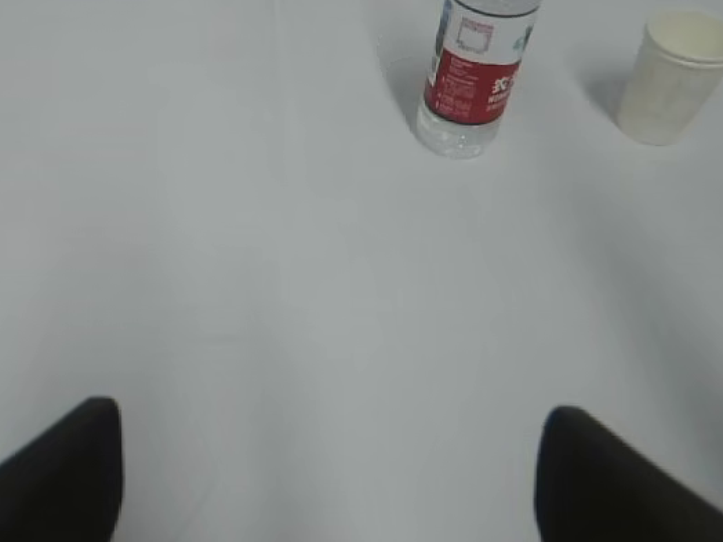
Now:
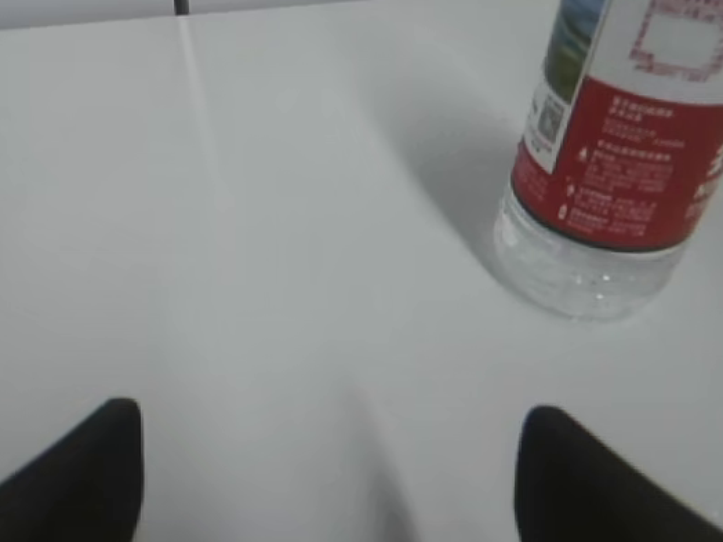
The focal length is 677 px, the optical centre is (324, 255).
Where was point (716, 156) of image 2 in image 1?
[494, 85]
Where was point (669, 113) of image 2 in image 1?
[471, 65]
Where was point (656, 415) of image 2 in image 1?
[465, 193]
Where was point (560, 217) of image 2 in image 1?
[436, 107]
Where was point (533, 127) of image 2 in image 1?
[429, 66]
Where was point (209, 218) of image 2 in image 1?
[284, 98]
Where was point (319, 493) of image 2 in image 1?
[322, 204]
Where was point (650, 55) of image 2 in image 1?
[462, 42]
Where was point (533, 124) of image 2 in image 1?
[429, 65]
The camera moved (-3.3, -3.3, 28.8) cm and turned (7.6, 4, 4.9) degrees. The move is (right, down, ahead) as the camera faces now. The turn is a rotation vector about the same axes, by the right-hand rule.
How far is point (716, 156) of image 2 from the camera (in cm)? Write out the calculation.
In image 1: (494, 85)
Lens distortion: small
Corrected for the turn = (494, 85) rotated by (-7.6, -4, -4.9) degrees = (430, 168)
Shift in x = 430 - 716 = -286 px
Pixels from centre = 430 - 324 = 106 px
Depth = (focal length * move right - pixels from centre * move ahead) / shift = (677 * (-3.3) - 106 * 28.8) / (-286) = (-2234.1 - 3052.8) / (-286) = -5286.9 / (-286) = 18.5 cm
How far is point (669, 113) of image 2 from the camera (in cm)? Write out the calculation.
In image 1: (471, 65)
Lens distortion: small
Corrected for the turn = (471, 65) rotated by (-7.6, -4, -4.9) degrees = (406, 151)
Shift in x = 406 - 669 = -263 px
Pixels from centre = 406 - 324 = 82 px
Depth = (focal length * move right - pixels from centre * move ahead) / shift = (677 * (-3.3) - 82 * 28.8) / (-263) = (-2234.1 - 2361.6) / (-263) = -4595.7 / (-263) = 17.5 cm
